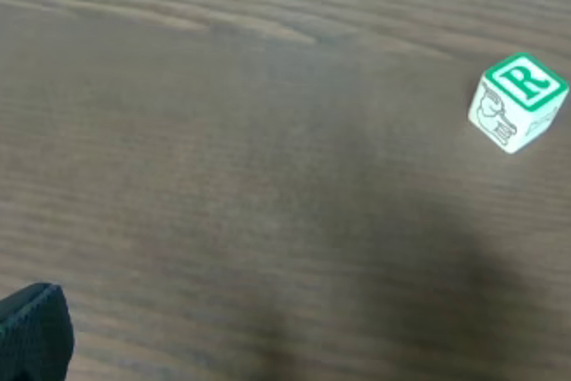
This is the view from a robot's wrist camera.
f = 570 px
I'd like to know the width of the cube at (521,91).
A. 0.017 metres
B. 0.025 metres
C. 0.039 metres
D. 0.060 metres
C
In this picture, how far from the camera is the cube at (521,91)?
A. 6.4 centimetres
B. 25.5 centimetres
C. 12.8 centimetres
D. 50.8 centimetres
B
